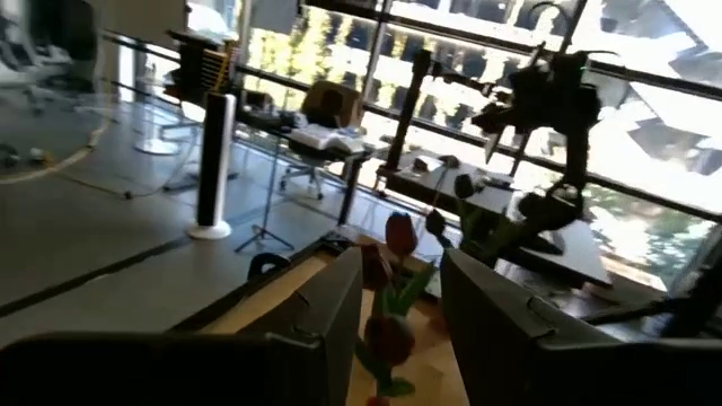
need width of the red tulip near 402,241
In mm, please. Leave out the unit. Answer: 30
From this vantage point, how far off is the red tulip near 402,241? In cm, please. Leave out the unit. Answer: 37.1
